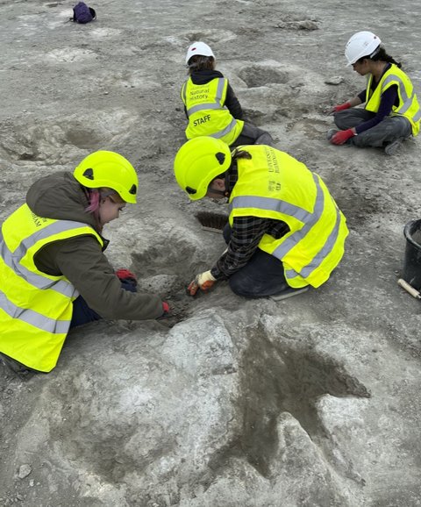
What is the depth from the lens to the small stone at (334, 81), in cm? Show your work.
Edges: (324, 81), (344, 80)
Actual size across the view ≈ 29.8 cm
Apparent size = √((344 − 324)² + (81 − 80)²) = 20 px
Focal length ≈ 430 px
Distance from the camera = focal length × actual size ÷ apparent size = 430 × 29.8 ÷ 20 = 640.7 cm
